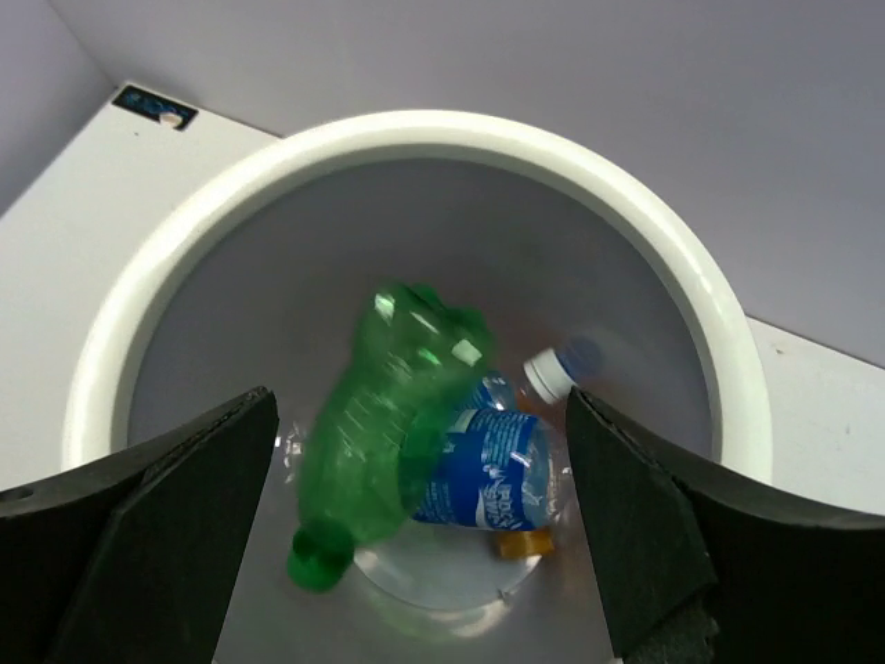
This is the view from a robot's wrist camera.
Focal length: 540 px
[request] Relative to where the hand is now, is the bin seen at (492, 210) left or right?
(A) right
(B) left
[reply] (A) right
[request] if the hand moves 0.08m straight ahead, does it still fall short of the green bottle
(A) No
(B) Yes
[reply] (A) No
[request] Is the green bottle left or right of the gripper, and by how much?
(A) 0.026m to the left
(B) 0.026m to the right
[reply] (A) 0.026m to the left
[request] how far do I still have to push forward to be even with the bin
(A) 0.250m
(B) 0.137m
(C) 0.832m
(D) 0.456m
[reply] (B) 0.137m
